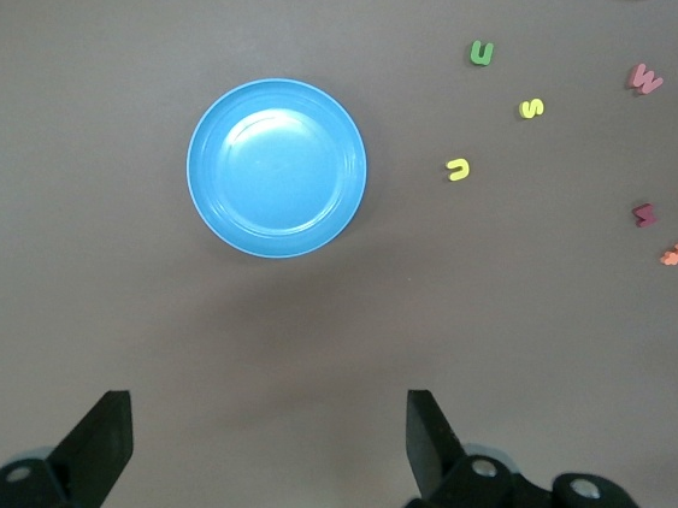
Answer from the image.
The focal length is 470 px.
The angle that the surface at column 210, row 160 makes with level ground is 17°.
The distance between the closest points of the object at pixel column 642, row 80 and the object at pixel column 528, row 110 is 102 millimetres.
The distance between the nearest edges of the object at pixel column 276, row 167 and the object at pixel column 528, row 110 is 187 millimetres.
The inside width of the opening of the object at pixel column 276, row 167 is 186 millimetres.
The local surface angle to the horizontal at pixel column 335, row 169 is 8°.
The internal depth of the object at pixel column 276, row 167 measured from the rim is 17 millimetres.
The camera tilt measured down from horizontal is 73°.
